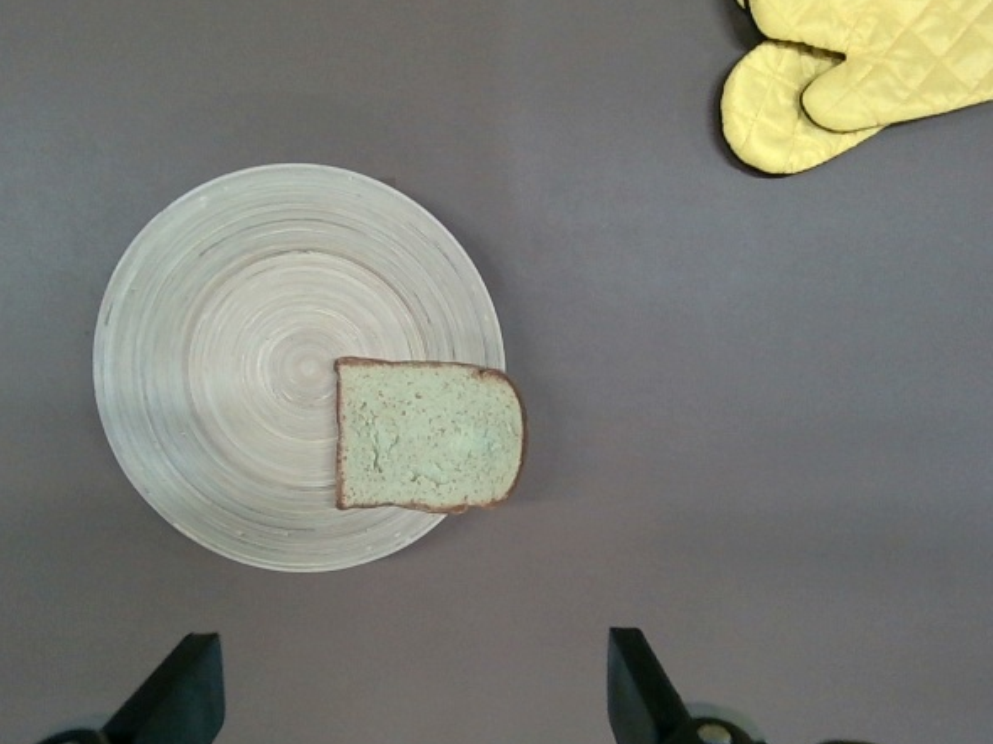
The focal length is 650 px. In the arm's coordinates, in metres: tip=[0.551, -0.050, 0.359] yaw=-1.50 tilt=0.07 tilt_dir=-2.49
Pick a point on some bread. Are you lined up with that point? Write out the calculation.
Bread: pixel (430, 430)
Where the gripper would land: (429, 420)
Offset right in the picture ≈ 0.001 m
Offset up in the picture ≈ -0.007 m
Picture right, in the arm's axes = (cos(yaw), sin(yaw)) = (cos(-1.50), sin(-1.50)) = (0.071, -0.997)
Picture up, in the arm's axes = (-sin(yaw), cos(yaw)) = (0.997, 0.071)
Move = offset right · picture right + offset up · picture up = 0.001 · (0.071, -0.997) + (-0.007) · (0.997, 0.071) = (-0.007, -0.001) m
Target = tip + move = (0.551, -0.050) + (-0.007, -0.001) = (0.544, -0.051) m
Length of the move = √((-0.007)² + (-0.001)²) = 0.007 m
Lined up (within 0.02 m)? 0.007 < 0.02, so yes
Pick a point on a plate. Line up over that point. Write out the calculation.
Plate: pixel (280, 270)
Where the gripper would land: (429, 420)
Offset right in the picture ≈ -0.109 m
Offset up in the picture ≈ 0.112 m
Picture right, in the arm's axes = (cos(yaw), sin(yaw)) = (cos(-1.50), sin(-1.50)) = (0.071, -0.997)
Picture up, in the arm's axes = (-sin(yaw), cos(yaw)) = (0.997, 0.071)
Move = offset right · picture right + offset up · picture up = -0.109 · (0.071, -0.997) + 0.112 · (0.997, 0.071) = (0.104, 0.117) m
Target = tip + move = (0.551, -0.050) + (0.104, 0.117) = (0.655, 0.067) m
Length of the move = √(0.104² + 0.117²) = 0.157 m
Lined up already (within 0.02 m)? 0.157 ≥ 0.02, so no
